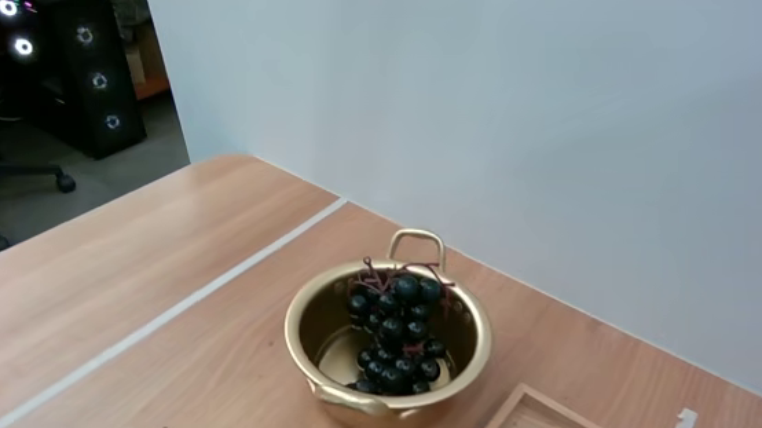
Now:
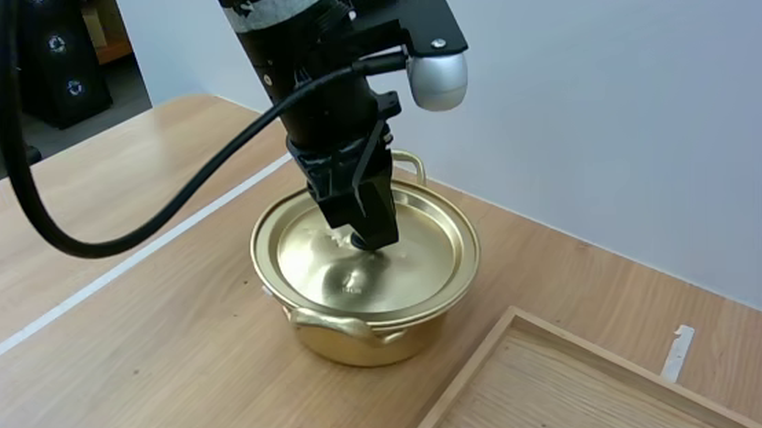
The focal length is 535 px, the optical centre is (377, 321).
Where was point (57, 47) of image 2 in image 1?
[99, 84]
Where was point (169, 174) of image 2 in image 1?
[204, 231]
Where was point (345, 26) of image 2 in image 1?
moved
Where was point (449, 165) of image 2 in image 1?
[468, 238]
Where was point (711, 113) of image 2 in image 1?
[716, 215]
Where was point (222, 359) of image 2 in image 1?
[246, 420]
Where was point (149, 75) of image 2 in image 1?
[189, 129]
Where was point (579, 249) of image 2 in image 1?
[589, 326]
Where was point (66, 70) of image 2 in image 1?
[106, 106]
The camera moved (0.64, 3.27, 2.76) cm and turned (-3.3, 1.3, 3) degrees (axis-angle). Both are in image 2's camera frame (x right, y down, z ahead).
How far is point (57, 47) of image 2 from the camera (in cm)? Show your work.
In image 1: (99, 84)
Lens distortion: small
With the camera's turn undone = (99, 84) rotated by (3.3, -1.3, -3) degrees = (62, 59)
Disparity in y = 59 - 47 = 12 px
Pixels from centre = 59 - 321 = -262 px
Depth = (focal length · move down - pixels from centre · move ahead) / disparity = (535 · 3.27 - (-262) · 2.76) / 12 = (1749.45 - (-723.12)) / 12 = 2472.57 / 12 = 206.0 cm
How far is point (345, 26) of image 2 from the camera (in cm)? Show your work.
In image 1: it moved, so can't triangulate
Estimated depth ≈ 26.8 cm
